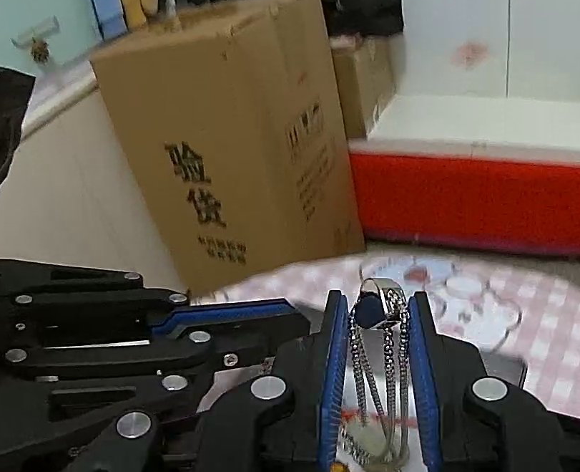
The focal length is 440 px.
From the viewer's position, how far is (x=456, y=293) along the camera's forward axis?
1.032 feet

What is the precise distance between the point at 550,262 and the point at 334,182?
0.671 m

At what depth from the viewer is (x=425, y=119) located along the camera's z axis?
3.868 feet

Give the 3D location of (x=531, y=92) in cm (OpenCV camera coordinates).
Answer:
(72.5, -43.4, 115.1)

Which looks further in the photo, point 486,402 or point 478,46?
point 478,46

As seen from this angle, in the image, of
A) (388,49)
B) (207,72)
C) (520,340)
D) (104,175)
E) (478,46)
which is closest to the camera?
(520,340)

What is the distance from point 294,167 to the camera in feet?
2.908

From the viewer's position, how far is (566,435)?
0.217 ft

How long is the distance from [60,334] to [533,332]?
0.281 metres

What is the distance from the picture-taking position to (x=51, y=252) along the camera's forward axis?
2.965 ft

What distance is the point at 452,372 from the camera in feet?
0.281

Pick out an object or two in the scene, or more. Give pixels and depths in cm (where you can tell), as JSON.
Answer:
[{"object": "chain strands", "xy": [383, 395]}, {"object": "blue pendant", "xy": [371, 313], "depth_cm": 12.4}]

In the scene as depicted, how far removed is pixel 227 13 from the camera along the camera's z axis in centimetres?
81.9

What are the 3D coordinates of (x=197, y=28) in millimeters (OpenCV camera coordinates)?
(-188, -382, 760)

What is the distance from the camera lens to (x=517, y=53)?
3.584 ft

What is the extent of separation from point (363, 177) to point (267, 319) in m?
1.059

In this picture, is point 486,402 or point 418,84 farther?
point 418,84

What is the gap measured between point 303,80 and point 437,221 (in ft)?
1.846
